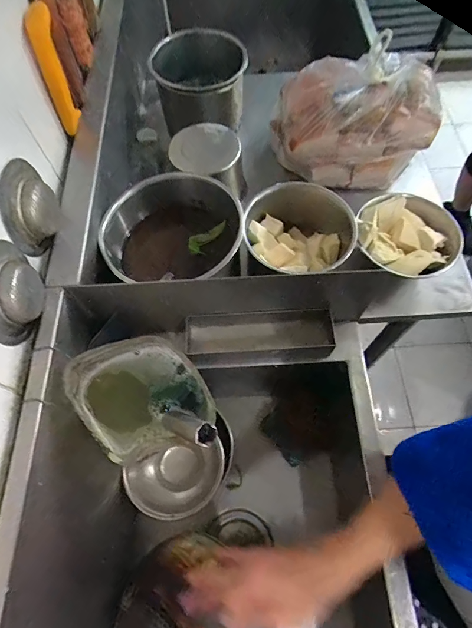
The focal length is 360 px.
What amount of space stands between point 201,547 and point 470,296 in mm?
538

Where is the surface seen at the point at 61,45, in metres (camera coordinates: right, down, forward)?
(-0.231, -0.357, 0.478)

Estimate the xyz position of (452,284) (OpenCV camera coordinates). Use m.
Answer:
(0.341, -0.047, 0.573)

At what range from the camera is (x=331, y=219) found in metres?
0.534

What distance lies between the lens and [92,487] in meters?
0.526

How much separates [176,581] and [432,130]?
0.747m

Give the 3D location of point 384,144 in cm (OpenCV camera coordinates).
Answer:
(24.0, -27.5, 58.6)

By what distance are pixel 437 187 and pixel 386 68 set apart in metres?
1.799

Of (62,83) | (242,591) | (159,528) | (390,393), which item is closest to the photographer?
(242,591)

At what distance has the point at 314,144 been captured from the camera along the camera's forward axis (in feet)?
1.952

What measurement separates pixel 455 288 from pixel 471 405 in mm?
1038

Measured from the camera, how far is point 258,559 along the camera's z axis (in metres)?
0.411

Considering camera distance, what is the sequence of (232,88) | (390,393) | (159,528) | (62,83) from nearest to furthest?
(62,83) < (159,528) < (232,88) < (390,393)

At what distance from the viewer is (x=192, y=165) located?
0.580 m

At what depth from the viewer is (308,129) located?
0.578 metres

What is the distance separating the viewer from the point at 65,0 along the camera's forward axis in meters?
0.500

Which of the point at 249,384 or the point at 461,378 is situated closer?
the point at 249,384

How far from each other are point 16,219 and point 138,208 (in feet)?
0.528

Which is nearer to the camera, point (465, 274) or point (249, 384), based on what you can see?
point (465, 274)

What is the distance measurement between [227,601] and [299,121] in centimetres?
64.6

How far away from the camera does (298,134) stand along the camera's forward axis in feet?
1.922

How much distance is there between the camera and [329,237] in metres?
0.549

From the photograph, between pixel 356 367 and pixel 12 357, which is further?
pixel 356 367
